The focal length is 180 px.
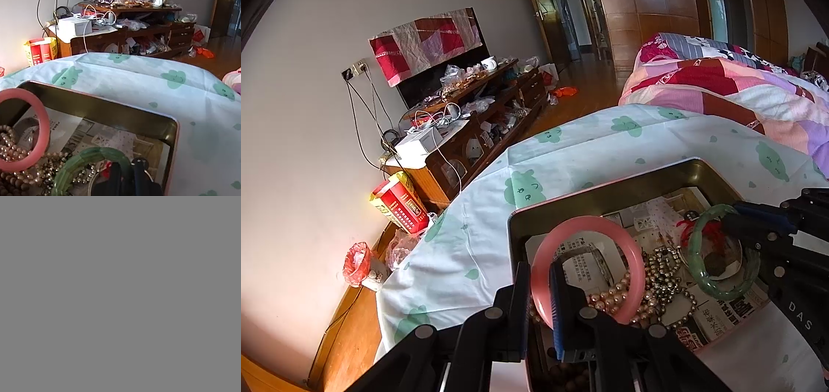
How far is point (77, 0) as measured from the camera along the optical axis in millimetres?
1315

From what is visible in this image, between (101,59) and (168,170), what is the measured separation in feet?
0.827

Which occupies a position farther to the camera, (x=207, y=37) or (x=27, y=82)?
(x=207, y=37)

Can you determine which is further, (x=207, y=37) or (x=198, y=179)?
(x=207, y=37)

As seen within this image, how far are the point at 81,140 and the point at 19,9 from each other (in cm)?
135.5

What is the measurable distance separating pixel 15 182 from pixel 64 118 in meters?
0.108

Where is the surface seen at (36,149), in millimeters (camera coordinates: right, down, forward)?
(-76, 44, 144)

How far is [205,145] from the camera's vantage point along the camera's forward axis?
0.639 feet

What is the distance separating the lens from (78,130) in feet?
0.684

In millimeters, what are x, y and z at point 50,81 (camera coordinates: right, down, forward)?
(-115, -29, 283)

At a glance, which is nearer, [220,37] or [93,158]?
[93,158]

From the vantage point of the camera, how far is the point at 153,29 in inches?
57.40

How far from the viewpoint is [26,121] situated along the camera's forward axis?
0.673ft

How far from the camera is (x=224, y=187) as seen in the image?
0.150 meters

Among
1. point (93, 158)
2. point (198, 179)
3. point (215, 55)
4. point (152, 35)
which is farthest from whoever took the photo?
point (215, 55)

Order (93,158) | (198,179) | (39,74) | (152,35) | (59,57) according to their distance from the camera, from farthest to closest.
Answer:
(152,35) → (59,57) → (39,74) → (198,179) → (93,158)

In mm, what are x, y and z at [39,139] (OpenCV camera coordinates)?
(-73, 35, 149)

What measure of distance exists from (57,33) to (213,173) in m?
1.286

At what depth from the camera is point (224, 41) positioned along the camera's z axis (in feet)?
9.485

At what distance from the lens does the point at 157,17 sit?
1.566 m

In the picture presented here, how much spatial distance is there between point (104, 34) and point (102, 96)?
3.192 feet

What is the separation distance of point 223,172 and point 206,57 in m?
2.132

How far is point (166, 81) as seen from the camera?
0.284m
